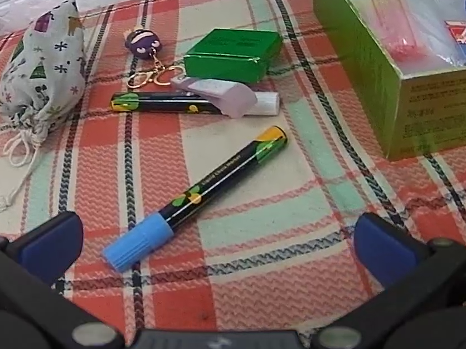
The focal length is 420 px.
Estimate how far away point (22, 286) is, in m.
0.070
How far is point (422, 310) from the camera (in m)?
0.065
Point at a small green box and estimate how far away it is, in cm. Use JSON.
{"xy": [232, 54], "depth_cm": 29.5}
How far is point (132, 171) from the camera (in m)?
0.285
